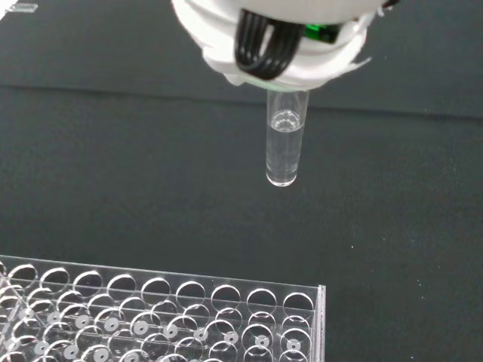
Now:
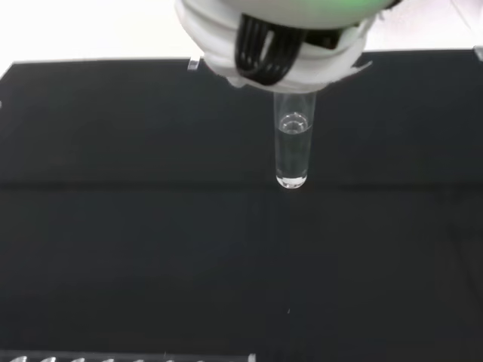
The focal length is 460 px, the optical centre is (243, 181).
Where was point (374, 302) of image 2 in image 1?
[455, 243]
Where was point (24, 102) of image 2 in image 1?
[64, 11]
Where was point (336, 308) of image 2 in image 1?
[410, 246]
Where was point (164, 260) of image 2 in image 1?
[214, 182]
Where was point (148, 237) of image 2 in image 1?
[197, 157]
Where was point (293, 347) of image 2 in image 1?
[360, 284]
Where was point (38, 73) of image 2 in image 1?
out of view
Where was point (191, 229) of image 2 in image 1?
[244, 152]
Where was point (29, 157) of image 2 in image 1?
[68, 67]
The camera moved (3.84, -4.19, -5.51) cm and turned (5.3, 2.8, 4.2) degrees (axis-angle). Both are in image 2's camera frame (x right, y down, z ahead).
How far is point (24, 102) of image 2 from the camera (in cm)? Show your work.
Same point in image 1: (64, 11)
Lens distortion: small
With the camera's turn undone = (64, 11) rotated by (-5.3, -2.8, -4.2) degrees = (33, 69)
Shift in y = 69 - 102 = -33 px
Pixels from centre = 69 - 181 = -112 px
Depth = (focal length × move down - pixels from centre × move ahead) / shift = (460 × (-4.19) - (-112) × (-5.51)) / (-33) = (-1927.4 - 617.12) / (-33) = -2544.52 / (-33) = 77.1 cm
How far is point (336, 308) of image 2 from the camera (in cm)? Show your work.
Same point in image 1: (410, 246)
Lens distortion: small
With the camera's turn undone = (410, 246) rotated by (-5.3, -2.8, -4.2) degrees = (393, 277)
Shift in x = 393 - 336 = 57 px
Pixels from centre = 393 - 243 = 150 px
Depth = (focal length × move right - pixels from centre × move ahead) / shift = (460 × 3.84 - 150 × (-5.51)) / 57 = (1766.4 - (-826.5)) / 57 = 2592.9 / 57 = 45.5 cm
